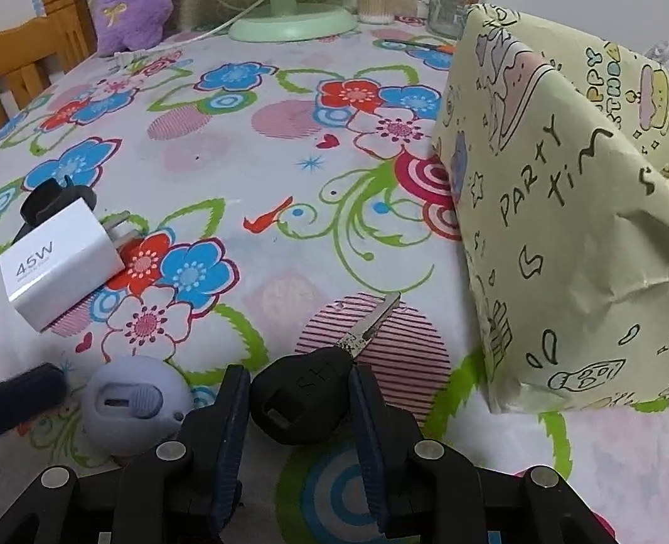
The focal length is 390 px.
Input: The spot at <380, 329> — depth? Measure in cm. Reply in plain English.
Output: The range from the camera to the spot at <380, 329> is 14.7 cm.
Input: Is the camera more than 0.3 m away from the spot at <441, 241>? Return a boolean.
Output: False
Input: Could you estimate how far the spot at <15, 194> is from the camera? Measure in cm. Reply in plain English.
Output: Along the camera's viewing axis, the spot at <15, 194> is 21.8 cm out.
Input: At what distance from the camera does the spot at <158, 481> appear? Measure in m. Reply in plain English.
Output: In camera coordinates, the spot at <158, 481> has a depth of 0.063 m.
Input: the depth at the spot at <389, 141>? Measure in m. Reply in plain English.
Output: The distance between the lens and the spot at <389, 141> is 0.239 m.
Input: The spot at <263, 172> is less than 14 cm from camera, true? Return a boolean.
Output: False
